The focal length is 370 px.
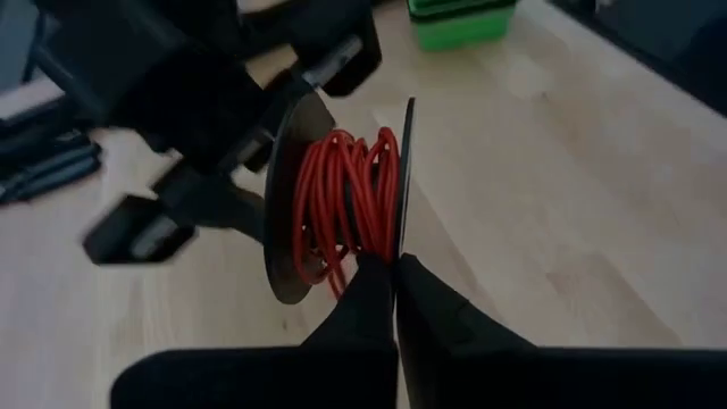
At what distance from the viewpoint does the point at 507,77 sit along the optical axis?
37.3 cm

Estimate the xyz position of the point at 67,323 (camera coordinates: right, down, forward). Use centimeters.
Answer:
(-26.2, 10.2, 32.0)

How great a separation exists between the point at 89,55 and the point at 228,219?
0.09 metres

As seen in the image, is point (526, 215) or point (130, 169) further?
point (130, 169)

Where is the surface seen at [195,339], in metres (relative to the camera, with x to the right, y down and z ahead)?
(-0.134, 0.104, 0.288)

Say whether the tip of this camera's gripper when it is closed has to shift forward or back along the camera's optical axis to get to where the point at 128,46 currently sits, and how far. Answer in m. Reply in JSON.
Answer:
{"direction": "forward", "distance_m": 0.025}

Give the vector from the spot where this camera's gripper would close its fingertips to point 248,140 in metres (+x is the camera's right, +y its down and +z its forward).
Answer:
(-0.072, -0.055, 0.084)

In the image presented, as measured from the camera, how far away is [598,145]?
0.31 metres

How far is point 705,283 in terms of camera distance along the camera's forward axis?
240mm

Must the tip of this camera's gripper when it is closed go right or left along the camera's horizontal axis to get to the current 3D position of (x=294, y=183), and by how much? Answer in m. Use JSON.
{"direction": "left", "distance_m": 0.033}

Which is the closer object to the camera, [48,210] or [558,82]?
[558,82]

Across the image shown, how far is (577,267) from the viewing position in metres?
0.26

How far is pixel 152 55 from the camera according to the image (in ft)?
0.45

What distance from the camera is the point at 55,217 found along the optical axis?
39.5 centimetres

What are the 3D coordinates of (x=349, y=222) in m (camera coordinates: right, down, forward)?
(-0.005, 0.005, 0.117)

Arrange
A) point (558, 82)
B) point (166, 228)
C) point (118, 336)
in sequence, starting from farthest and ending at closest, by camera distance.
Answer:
point (558, 82), point (118, 336), point (166, 228)

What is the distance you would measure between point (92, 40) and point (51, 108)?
0.48 meters

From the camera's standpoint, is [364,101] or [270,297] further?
[364,101]

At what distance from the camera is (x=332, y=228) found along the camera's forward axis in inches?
4.56

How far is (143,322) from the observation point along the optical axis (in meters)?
0.31

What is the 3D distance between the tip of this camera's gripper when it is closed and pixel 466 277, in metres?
0.18

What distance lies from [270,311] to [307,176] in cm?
20.3

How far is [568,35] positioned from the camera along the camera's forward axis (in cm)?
38.8

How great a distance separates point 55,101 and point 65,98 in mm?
16

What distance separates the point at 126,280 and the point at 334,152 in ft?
1.01

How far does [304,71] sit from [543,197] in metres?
0.21

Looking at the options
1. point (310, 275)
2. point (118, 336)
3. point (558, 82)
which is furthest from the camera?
point (558, 82)
